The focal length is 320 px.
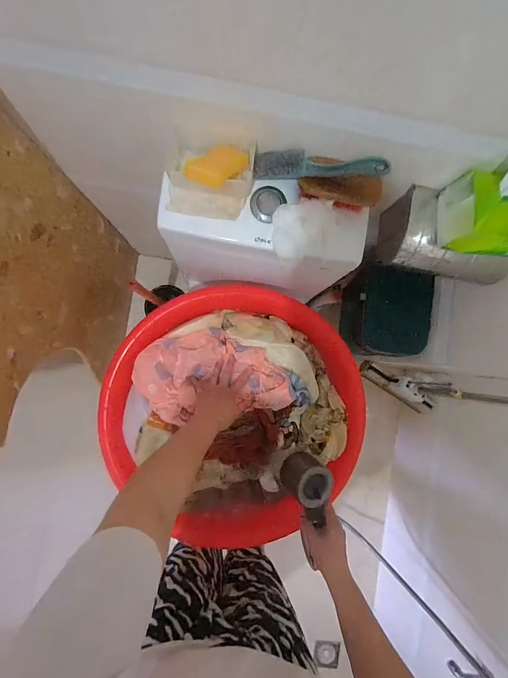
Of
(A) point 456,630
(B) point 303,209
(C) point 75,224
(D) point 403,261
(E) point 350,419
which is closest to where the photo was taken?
(B) point 303,209

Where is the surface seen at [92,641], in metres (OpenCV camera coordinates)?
(-0.106, 0.198, 0.206)

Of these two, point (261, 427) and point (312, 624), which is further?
point (312, 624)

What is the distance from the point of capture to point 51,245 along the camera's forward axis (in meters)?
0.67

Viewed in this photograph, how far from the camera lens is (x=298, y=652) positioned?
0.53 meters

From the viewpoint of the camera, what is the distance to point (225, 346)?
2.191 ft

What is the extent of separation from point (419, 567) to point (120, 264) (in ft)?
4.63

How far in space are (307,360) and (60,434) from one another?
594 mm

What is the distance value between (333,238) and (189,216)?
234 millimetres

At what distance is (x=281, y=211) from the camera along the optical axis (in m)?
0.48

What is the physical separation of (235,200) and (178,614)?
70.2 centimetres

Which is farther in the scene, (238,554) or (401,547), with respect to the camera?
(401,547)

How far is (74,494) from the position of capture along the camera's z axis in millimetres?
764

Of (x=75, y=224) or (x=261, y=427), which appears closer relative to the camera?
(x=261, y=427)

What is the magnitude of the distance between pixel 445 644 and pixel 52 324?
1.25 meters

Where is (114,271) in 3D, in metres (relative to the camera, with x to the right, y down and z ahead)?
(-0.443, -0.213, 1.004)

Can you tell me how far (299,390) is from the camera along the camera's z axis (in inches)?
25.84

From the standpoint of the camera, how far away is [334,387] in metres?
0.69

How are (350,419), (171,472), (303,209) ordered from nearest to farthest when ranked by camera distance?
(171,472) < (303,209) < (350,419)

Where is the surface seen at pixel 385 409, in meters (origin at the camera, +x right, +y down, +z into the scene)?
(0.530, 0.283, 1.273)

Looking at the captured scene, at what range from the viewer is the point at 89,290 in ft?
2.82

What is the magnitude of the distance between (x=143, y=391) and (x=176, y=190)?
0.36 meters

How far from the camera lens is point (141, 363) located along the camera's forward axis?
0.60 metres
